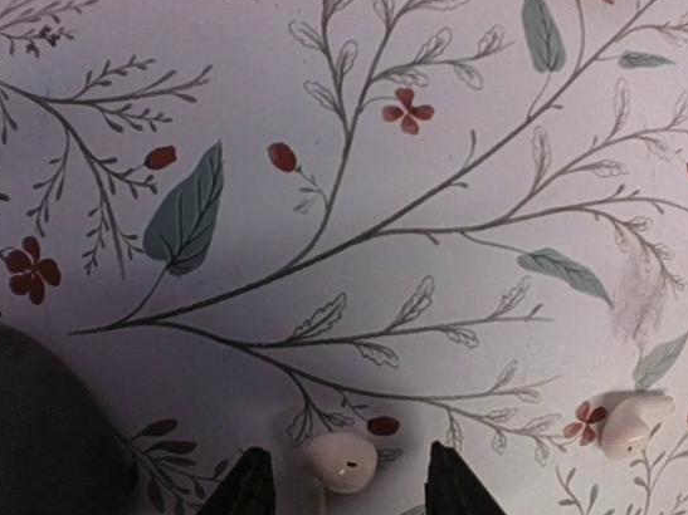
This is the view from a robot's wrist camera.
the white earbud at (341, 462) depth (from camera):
9.3 cm.
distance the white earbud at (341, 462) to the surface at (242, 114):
8.7 cm.
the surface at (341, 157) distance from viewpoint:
10.1 cm.
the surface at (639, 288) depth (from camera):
10.8 cm.
